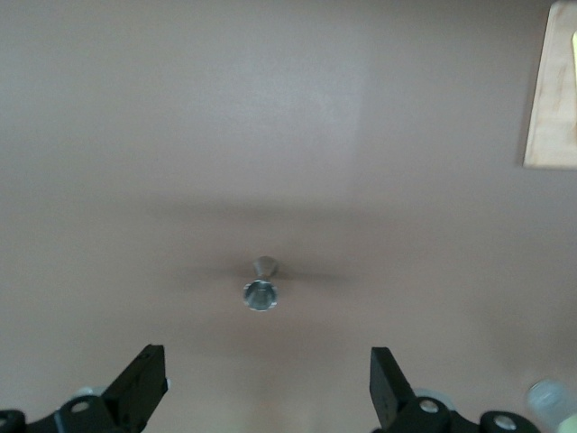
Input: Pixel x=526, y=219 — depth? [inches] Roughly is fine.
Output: Close to 23 inches.
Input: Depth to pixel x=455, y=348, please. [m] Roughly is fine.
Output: Maybe 0.65 metres.
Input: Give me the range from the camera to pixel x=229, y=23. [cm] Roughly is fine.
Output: It's about 52 centimetres away.
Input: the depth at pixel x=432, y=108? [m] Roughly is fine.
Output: Pixel x=432, y=108 sits about 0.55 metres away.
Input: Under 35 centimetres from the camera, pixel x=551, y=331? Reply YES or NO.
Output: NO
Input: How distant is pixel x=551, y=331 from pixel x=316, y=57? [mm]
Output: I'd say 649 millimetres.
